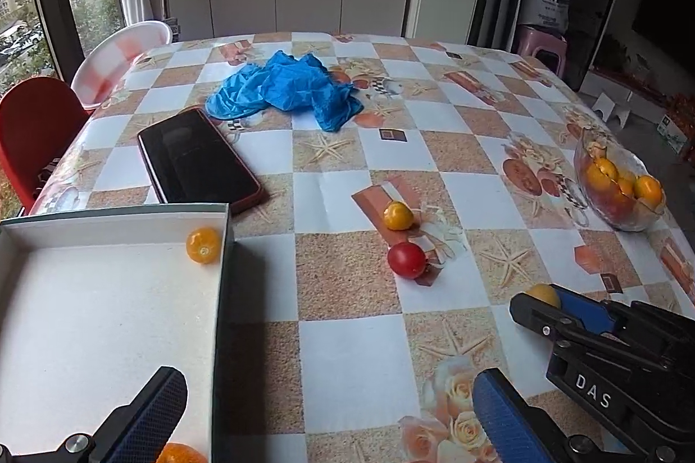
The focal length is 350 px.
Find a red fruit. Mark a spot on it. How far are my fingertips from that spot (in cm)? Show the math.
Where the fingertips would meet: at (328, 361), depth ≈ 13.1 cm
Red fruit: at (408, 262), depth ≈ 21.0 cm
Forward = object depth - fingertip depth = 21.0 - 13.1 = 7.9 cm
Right of the fingertips ≈ 4.9 cm
Down from the fingertips ≈ -4.0 cm
Distance = √(forward² + right² + down²) = √(7.9² + 4.9² + (-4.0)²) = 10.1 cm
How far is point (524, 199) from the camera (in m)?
0.275
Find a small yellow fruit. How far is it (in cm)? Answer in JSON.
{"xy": [398, 217], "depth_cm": 23.3}
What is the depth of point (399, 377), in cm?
18.5
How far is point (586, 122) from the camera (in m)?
0.384
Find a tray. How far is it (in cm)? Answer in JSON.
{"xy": [80, 303], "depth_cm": 19.3}
